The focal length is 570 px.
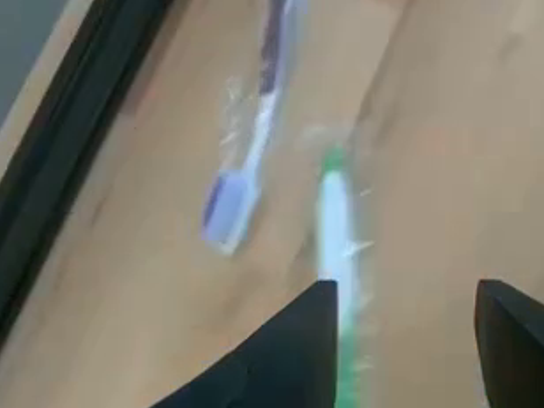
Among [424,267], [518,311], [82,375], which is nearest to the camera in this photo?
[518,311]

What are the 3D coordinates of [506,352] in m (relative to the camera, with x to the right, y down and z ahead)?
(0.036, 0.023, 0.084)

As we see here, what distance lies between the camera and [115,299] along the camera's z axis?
0.242 meters

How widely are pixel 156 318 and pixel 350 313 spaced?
0.254 feet

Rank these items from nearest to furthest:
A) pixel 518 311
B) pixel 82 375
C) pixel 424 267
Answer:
1. pixel 518 311
2. pixel 424 267
3. pixel 82 375

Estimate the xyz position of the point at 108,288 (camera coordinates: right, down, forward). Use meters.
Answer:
(-0.064, 0.034, 0.244)

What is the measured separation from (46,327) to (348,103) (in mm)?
152

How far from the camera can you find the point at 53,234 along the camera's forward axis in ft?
0.824

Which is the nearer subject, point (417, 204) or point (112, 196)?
point (417, 204)

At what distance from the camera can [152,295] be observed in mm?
239

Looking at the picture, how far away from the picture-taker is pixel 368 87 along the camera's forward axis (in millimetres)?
234

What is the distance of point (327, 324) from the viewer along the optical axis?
8.6 cm

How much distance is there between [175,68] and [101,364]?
126 millimetres

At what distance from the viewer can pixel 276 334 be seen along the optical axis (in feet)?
0.262

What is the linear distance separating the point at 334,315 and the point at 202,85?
17.9 centimetres

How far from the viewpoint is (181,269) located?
238 mm

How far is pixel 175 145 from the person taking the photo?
0.249m

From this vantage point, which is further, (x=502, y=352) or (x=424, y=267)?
(x=424, y=267)

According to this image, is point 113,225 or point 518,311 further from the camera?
point 113,225

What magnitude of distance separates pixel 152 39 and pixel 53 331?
12.8 cm

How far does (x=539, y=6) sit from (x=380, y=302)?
14.0 cm

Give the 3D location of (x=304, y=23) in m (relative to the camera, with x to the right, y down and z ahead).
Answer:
(0.015, -0.078, 0.246)

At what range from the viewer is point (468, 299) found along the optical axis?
0.690 feet
